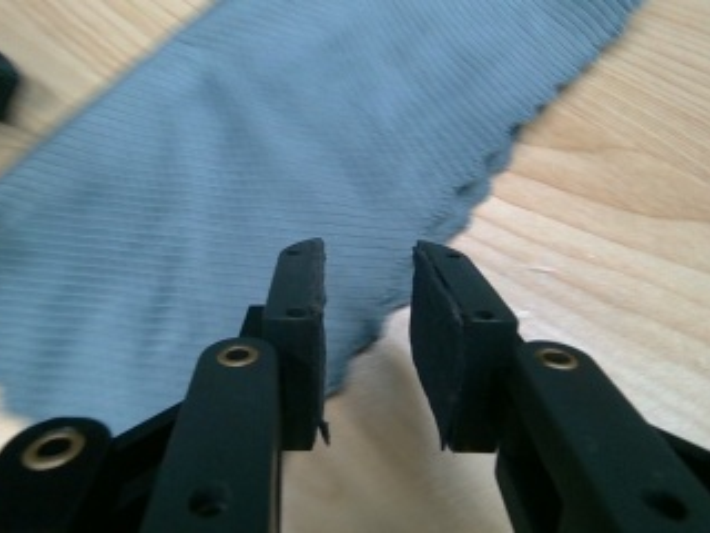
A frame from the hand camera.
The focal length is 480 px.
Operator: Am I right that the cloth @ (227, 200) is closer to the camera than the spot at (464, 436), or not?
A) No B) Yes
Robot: A) No
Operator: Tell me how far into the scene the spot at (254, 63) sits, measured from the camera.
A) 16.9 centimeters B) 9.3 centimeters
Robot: A) 16.9 centimeters
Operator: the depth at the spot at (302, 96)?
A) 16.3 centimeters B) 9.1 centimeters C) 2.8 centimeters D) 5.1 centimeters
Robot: A) 16.3 centimeters
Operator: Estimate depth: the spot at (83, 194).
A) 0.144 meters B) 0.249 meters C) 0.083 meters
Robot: A) 0.144 meters
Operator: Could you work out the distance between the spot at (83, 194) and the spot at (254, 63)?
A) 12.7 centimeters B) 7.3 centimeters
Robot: B) 7.3 centimeters
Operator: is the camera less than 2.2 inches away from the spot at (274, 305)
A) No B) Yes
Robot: A) No
